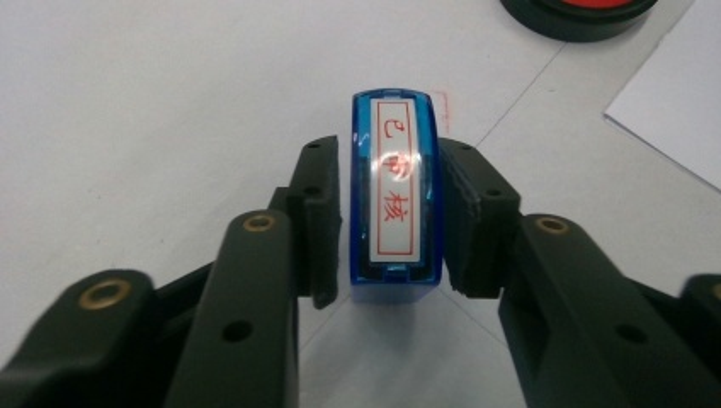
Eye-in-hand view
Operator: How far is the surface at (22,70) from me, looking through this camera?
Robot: 0.156 meters
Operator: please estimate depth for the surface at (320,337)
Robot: 0.122 meters
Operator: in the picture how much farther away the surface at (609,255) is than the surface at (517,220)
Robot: 0.049 meters
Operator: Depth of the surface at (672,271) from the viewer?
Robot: 0.127 meters
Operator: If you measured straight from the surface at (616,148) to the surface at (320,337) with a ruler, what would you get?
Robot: 0.131 meters
